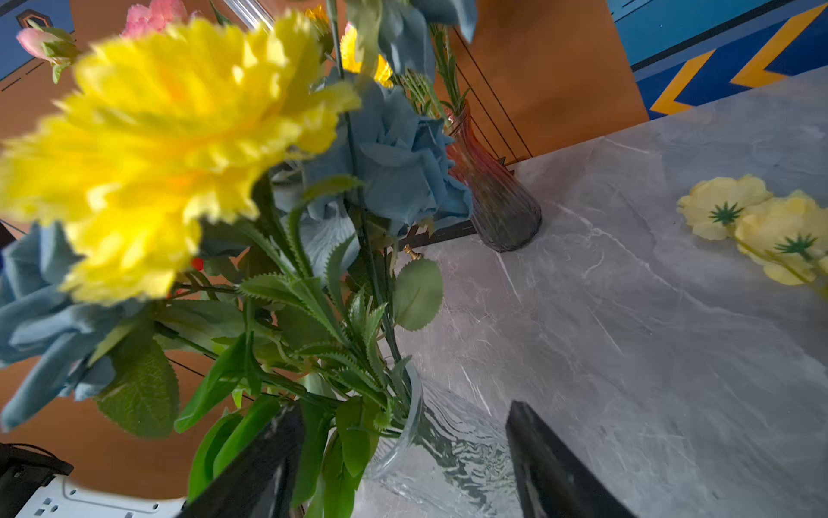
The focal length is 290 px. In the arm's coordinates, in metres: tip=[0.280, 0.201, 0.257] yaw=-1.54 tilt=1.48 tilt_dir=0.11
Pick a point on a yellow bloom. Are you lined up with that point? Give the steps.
Yellow bloom: at (194, 106)
Going straight down, the gripper lands at: (406, 418)
Gap right in the picture: about 0.023 m (measured in the arm's xy plane; from this camera angle, the point appears left of the landing spot)
Gap up in the picture: about 0.013 m
Picture right, in the arm's axes = (cos(yaw), sin(yaw)) = (cos(-1.54), sin(-1.54)) = (0.031, -1.000)
Picture up, in the arm's axes = (-sin(yaw), cos(yaw)) = (1.000, 0.031)
Move = gap right * picture right + gap up * picture up = 0.023 * (0.031, -1.000) + 0.013 * (1.000, 0.031) = (0.014, -0.023) m
New position = tip + move = (0.280, 0.201) + (0.014, -0.023) = (0.294, 0.178) m
Length of the move = sqrt(0.014^2 + (-0.023)^2) = 0.027 m
Lined up (within 0.02 m)? 0.027 >= 0.02, so no
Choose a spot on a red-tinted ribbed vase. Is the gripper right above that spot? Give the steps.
Red-tinted ribbed vase: at (507, 209)
Going straight down, the gripper lands at: (406, 418)
Gap right in the picture: about 0.047 m
Gap up in the picture: about 0.360 m
Picture right, in the arm's axes = (cos(yaw), sin(yaw)) = (cos(-1.54), sin(-1.54)) = (0.031, -1.000)
Picture up, in the arm's axes = (-sin(yaw), cos(yaw)) = (1.000, 0.031)
Move = gap right * picture right + gap up * picture up = 0.047 * (0.031, -1.000) + 0.360 * (1.000, 0.031) = (0.361, -0.036) m
New position = tip + move = (0.280, 0.201) + (0.361, -0.036) = (0.641, 0.165) m
Length of the move = sqrt(0.361^2 + (-0.036)^2) = 0.363 m
Lined up (within 0.02 m)? 0.363 >= 0.02, so no
